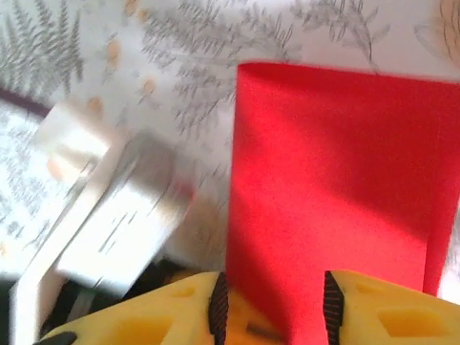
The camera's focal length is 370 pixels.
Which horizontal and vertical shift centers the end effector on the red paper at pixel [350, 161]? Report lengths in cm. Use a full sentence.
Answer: The in-plane displacement between the gripper axis and the red paper amounts to 3 centimeters to the right and 0 centimeters up.
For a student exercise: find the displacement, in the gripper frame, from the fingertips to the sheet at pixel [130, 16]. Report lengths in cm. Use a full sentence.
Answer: Along the gripper's own axes, the sheet at pixel [130, 16] is offset from the fingertips by 9 centimeters to the left, 5 centimeters up and 17 centimeters forward.
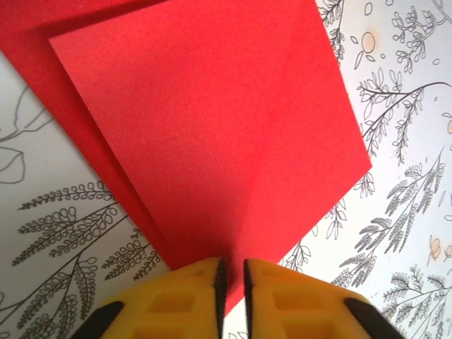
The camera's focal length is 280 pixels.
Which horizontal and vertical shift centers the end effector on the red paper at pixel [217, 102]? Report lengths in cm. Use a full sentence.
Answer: The in-plane displacement between the gripper axis and the red paper at pixel [217, 102] amounts to 1 centimeter to the left and 5 centimeters up.
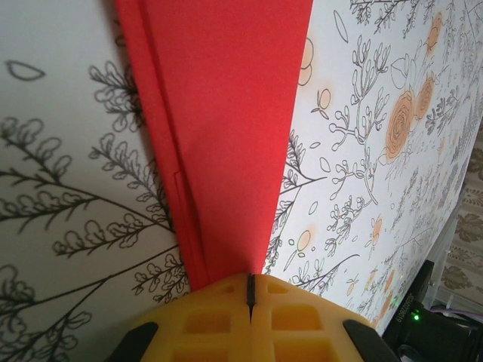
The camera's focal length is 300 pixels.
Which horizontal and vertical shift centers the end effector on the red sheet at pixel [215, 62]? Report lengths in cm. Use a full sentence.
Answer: The in-plane displacement between the gripper axis and the red sheet amounts to 1 centimeter to the left and 7 centimeters up.
